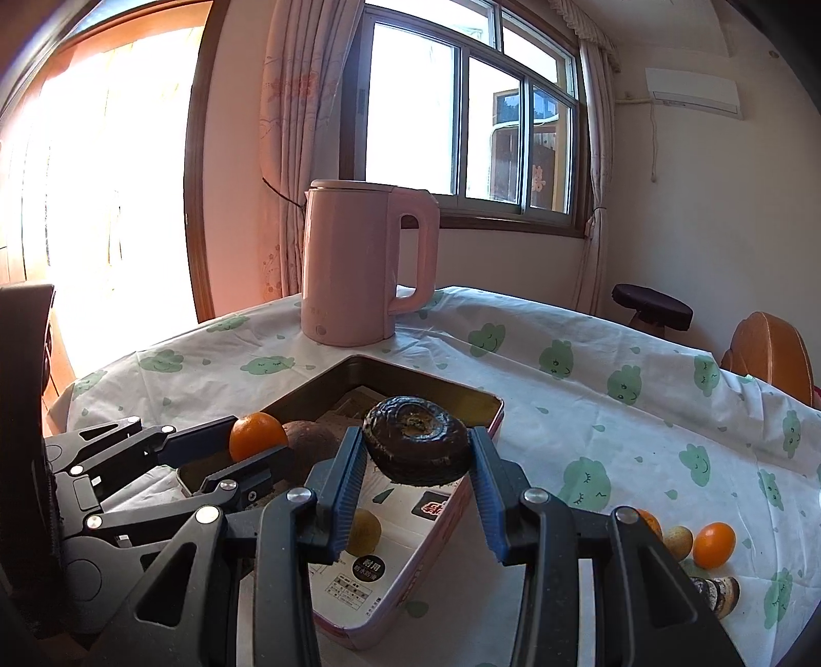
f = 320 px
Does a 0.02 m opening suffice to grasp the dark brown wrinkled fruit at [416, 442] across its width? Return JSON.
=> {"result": false}
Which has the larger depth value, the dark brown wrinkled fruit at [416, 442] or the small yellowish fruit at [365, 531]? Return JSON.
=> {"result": "small yellowish fruit"}
